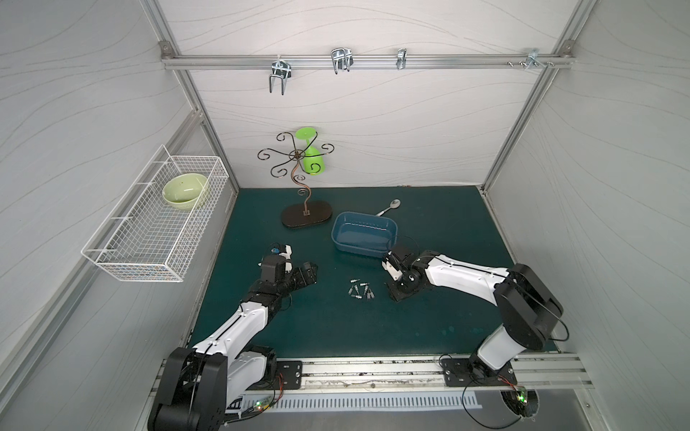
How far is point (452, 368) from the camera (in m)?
0.757
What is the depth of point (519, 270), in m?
0.493
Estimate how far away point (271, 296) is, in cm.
65.1
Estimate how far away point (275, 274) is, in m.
0.677
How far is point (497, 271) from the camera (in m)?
0.521
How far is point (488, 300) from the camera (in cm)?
51.1
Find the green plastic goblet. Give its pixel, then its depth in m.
(313, 163), 0.846 m
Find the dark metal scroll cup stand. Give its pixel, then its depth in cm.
(296, 217), 109.3 cm
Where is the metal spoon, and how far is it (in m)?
(395, 203), 1.161 m
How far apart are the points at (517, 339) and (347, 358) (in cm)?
48.0
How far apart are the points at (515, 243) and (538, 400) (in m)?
0.553
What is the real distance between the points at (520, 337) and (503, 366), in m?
0.207
